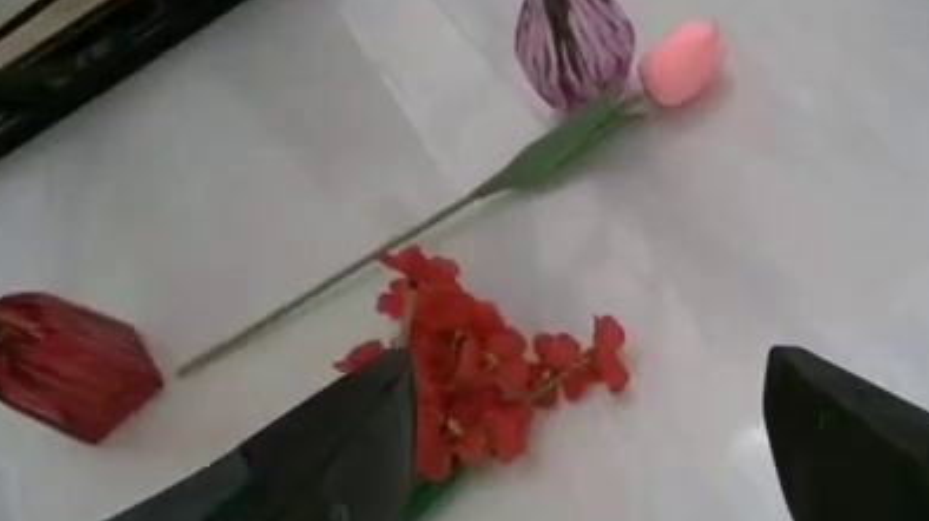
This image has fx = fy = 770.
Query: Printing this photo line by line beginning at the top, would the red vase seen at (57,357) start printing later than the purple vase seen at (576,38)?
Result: yes
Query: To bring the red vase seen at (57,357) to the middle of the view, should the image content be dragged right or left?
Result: right
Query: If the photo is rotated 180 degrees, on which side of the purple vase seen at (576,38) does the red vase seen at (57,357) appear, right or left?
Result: right
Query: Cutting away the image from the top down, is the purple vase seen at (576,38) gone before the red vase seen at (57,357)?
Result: yes
